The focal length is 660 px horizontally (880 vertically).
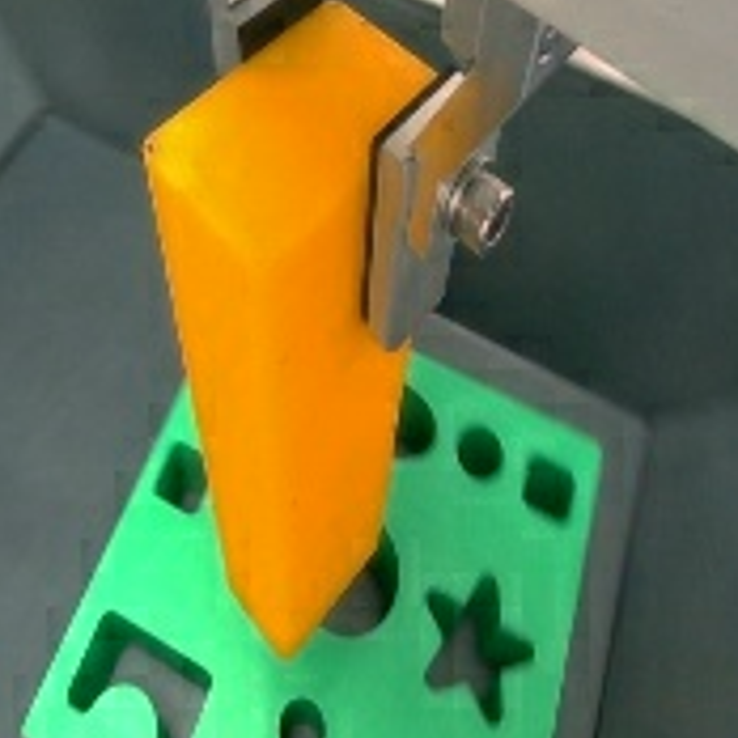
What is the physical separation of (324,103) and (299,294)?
0.030 m

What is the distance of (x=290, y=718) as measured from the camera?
331 mm

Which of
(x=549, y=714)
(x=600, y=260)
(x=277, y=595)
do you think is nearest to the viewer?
(x=277, y=595)

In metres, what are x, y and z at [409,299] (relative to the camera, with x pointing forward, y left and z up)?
(0.144, -0.008, 0.011)

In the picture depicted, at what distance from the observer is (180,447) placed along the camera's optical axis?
1.196ft

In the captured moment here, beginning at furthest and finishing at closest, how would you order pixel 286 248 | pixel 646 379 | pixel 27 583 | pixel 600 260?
pixel 646 379 → pixel 600 260 → pixel 27 583 → pixel 286 248

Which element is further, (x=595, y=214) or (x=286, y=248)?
(x=595, y=214)

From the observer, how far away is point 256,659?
1.048 ft

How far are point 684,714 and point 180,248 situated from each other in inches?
12.60

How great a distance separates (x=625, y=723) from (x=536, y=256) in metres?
0.206

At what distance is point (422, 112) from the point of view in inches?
4.98

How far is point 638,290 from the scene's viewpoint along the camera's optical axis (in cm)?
41.1

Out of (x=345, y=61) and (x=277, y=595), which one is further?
(x=277, y=595)

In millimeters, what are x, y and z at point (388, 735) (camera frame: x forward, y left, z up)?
(313, -9, -130)

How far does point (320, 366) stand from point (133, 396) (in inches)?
12.07

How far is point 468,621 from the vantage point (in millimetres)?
381

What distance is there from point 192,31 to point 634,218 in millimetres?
293

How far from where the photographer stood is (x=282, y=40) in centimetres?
14.2

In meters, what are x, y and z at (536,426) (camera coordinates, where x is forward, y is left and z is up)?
(0.388, -0.095, -0.025)

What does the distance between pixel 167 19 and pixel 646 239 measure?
32.3 cm

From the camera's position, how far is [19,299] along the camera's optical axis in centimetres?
44.6

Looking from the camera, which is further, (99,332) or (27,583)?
(99,332)

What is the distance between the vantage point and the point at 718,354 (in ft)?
1.349
